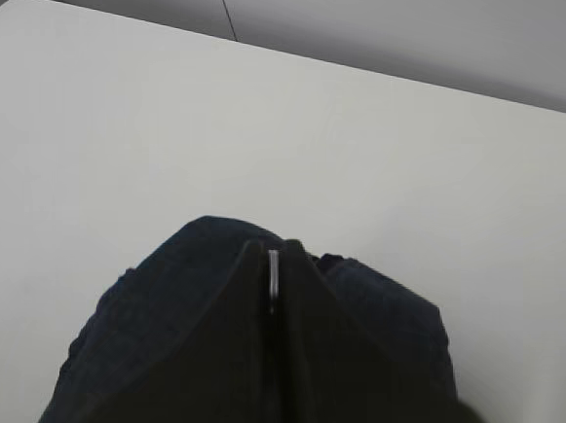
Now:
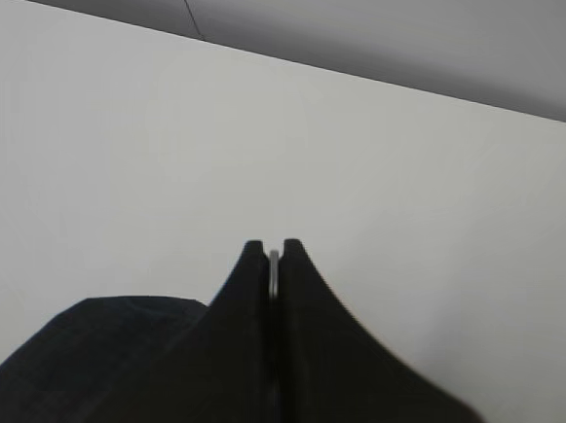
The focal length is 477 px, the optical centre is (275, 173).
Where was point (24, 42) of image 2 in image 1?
[79, 42]
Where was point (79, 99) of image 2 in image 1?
[129, 91]
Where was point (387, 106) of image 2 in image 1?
[404, 97]
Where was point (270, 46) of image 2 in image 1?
[298, 47]
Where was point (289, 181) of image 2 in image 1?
[317, 160]
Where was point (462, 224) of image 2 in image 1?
[469, 196]
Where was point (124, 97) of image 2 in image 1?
[169, 90]
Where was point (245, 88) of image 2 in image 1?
[277, 82]
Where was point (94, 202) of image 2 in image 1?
[145, 178]
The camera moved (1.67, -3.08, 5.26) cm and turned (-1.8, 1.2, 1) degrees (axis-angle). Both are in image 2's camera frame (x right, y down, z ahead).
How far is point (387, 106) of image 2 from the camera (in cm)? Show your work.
In image 1: (404, 97)
Lens distortion: small
With the camera's turn undone = (404, 97) rotated by (1.8, -1.2, -1) degrees = (393, 80)
Shift in y = 80 − 106 = -26 px
Pixels from centre = 80 − 173 = -93 px
Depth = (focal length × move down − pixels from centre × move ahead) / shift = (477 × (-3.08) − (-93) × 5.26) / (-26) = (-1469.16 − (-489.18)) / (-26) = -979.98 / (-26) = 37.7 cm
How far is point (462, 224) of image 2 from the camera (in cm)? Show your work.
In image 1: (469, 196)
Lens distortion: small
With the camera's turn undone = (469, 196) rotated by (1.8, -1.2, -1) degrees = (458, 178)
Shift in y = 178 − 224 = -46 px
Pixels from centre = 178 − 173 = 5 px
Depth = (focal length × move down − pixels from centre × move ahead) / shift = (477 × (-3.08) − 5 × 5.26) / (-46) = (-1469.16 − 26.3) / (-46) = -1495.46 / (-46) = 32.5 cm
